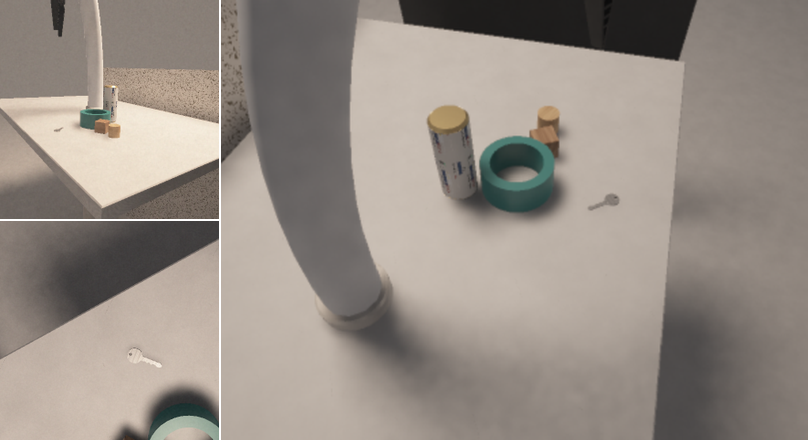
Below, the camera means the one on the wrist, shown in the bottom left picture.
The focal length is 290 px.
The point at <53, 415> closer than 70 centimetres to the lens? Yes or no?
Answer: yes
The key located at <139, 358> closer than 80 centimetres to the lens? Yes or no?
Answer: yes
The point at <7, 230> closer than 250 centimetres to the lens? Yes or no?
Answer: yes
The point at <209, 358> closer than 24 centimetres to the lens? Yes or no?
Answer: no
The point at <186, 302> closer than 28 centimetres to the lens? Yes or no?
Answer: no
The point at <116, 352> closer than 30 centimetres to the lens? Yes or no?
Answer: no
